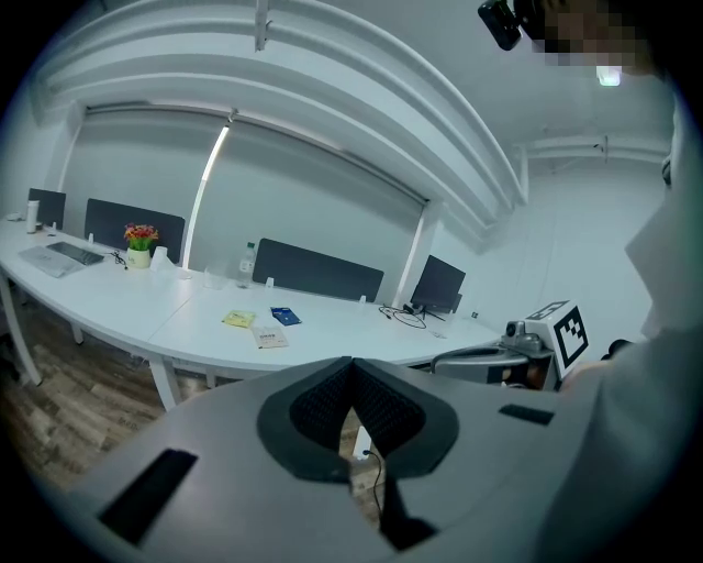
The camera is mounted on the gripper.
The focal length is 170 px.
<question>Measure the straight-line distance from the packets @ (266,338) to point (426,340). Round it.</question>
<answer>The distance is about 73cm.</answer>
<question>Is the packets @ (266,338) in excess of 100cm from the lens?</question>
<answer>no</answer>
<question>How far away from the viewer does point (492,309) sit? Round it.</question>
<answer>That's 144cm.</answer>
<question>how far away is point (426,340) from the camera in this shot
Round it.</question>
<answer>It's roughly 77cm from the lens.</answer>
